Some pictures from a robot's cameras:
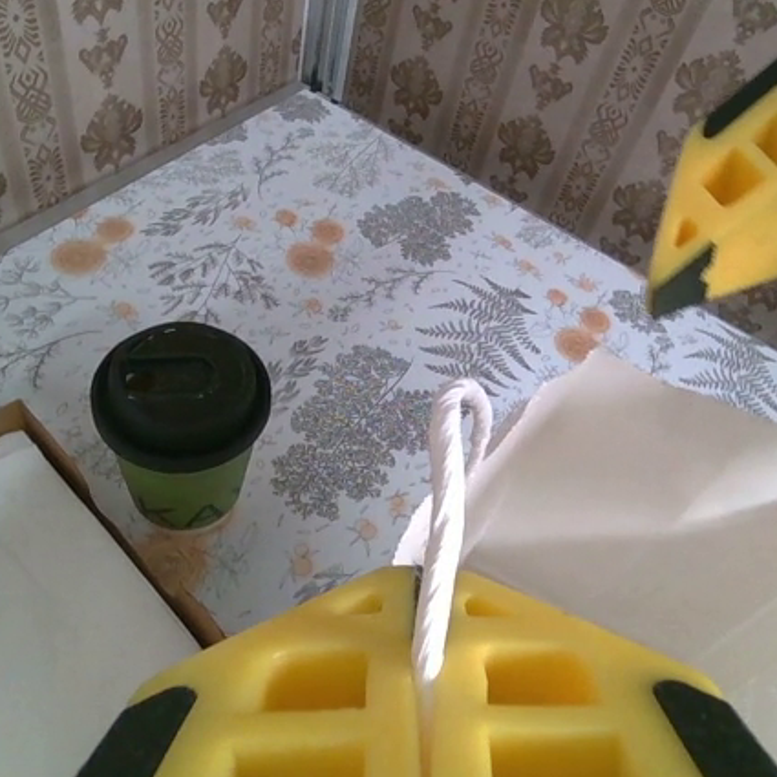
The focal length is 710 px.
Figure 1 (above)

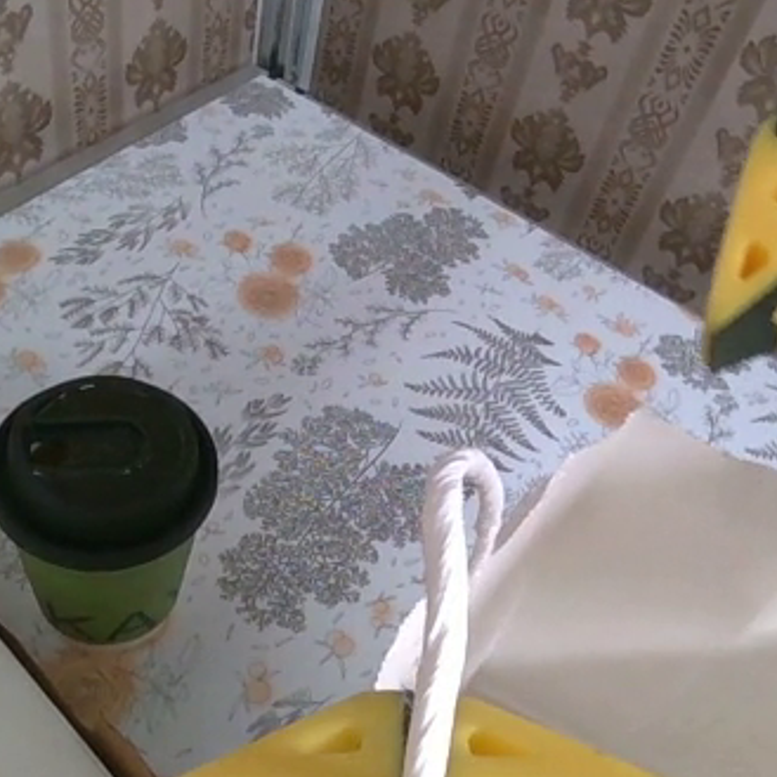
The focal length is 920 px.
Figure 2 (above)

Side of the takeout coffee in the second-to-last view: left.
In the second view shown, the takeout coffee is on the left.
